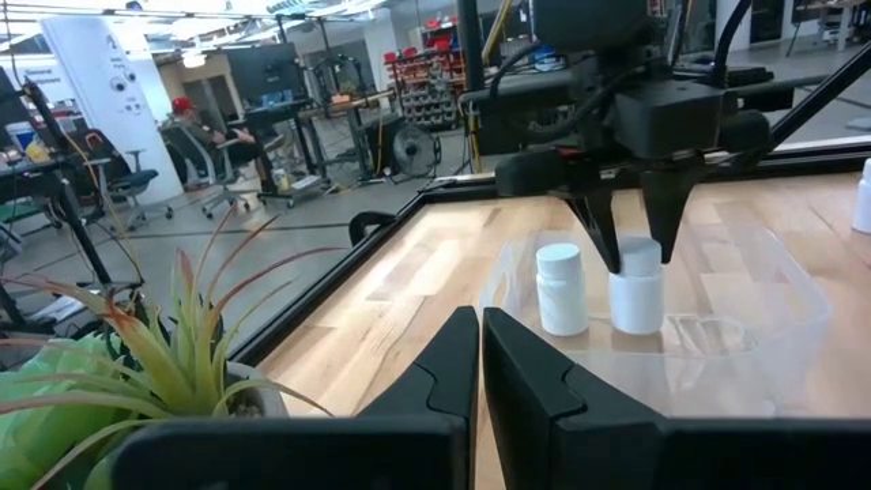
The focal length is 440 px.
Is the gap between the fingertips and the plant near <173, 385> smaller than 3 inches? (yes/no) No.
Forward gap along the approach axis between gripper tips and the bottle near <561, 286>? Roughly is fine. Answer in a sentence. The bottle near <561, 286> lies ahead of the gripper tips, along the gripper axis, by 9 inches.
left or right of the jaws: the bottle near <561, 286>
Answer in a sentence. To reach the bottle near <561, 286>, the hand has to go right.
